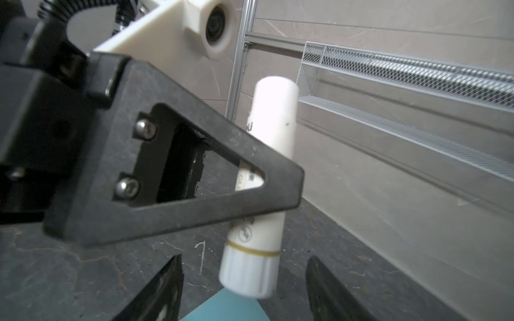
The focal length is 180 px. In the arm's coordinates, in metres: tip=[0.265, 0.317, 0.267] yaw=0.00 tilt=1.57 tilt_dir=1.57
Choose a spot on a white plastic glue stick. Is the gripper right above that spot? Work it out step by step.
White plastic glue stick: pixel (249, 270)
Where the gripper would land: (243, 263)
Error right in the image ~ -0.003 m
Error up in the image ~ -0.017 m
Image right, in the arm's axes = (cos(yaw), sin(yaw)) = (cos(0.00), sin(0.00)) = (1.000, 0.000)
Image up, in the arm's axes = (-sin(yaw), cos(yaw)) = (0.000, 1.000)
Move = error right * image right + error up * image up = -0.003 * (1.000, 0.000) + (-0.017) * (0.000, 1.000) = (-0.003, -0.017) m
Target = tip + move = (0.265, 0.317) + (-0.003, -0.017) = (0.262, 0.300) m
Distance to move = sqrt((-0.003)**2 + (-0.017)**2) = 0.017 m
Lined up (within 0.02 m)? 0.017 < 0.02, so yes
